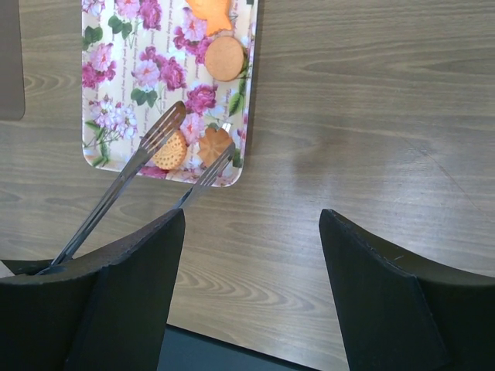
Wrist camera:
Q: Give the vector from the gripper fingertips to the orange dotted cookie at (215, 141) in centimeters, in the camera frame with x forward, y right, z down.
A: (16.4, -3.6, -6.5)
